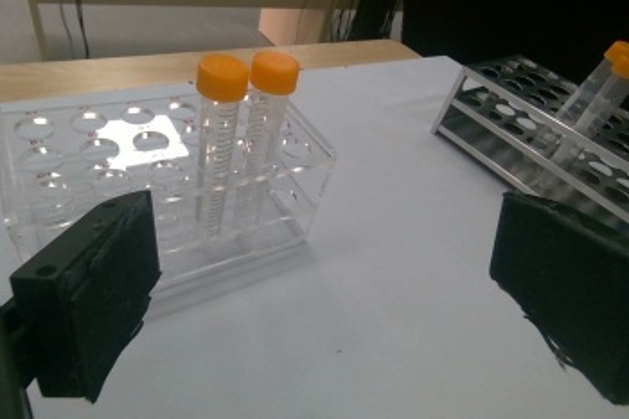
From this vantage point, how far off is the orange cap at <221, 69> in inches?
6.0 inches

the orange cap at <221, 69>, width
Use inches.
0.7 inches

